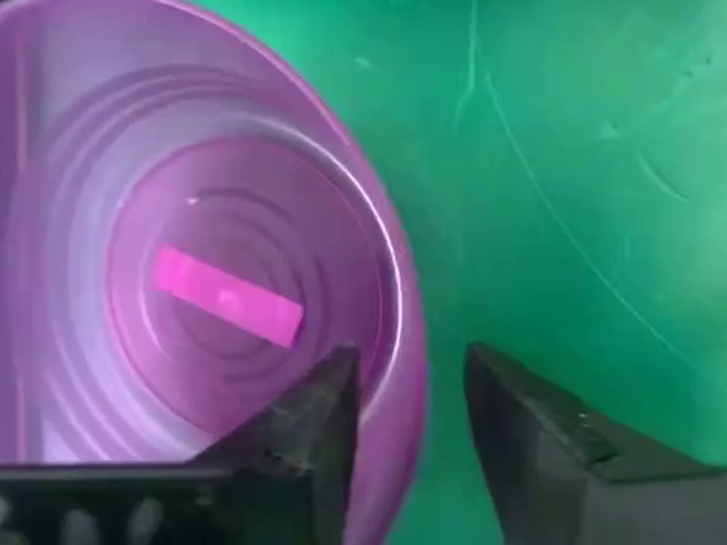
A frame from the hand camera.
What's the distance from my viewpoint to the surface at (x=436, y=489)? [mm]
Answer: 118 mm
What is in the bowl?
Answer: A pink rectangular strip.
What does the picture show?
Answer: A wrist or gripper camera looks down at a purple bowl holding a small pink strip, on a scratched green surface, with dark gripper fingers at the bottom edge.
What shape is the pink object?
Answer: It is a narrow rectangle.
